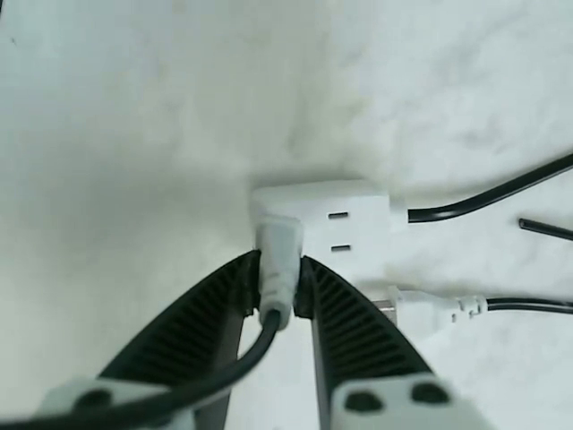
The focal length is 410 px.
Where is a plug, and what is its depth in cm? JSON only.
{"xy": [276, 245], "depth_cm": 12.8}
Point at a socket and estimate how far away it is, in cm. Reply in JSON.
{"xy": [333, 209], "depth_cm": 14.5}
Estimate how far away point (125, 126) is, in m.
0.146
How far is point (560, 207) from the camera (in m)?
0.156
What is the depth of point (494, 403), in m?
0.180
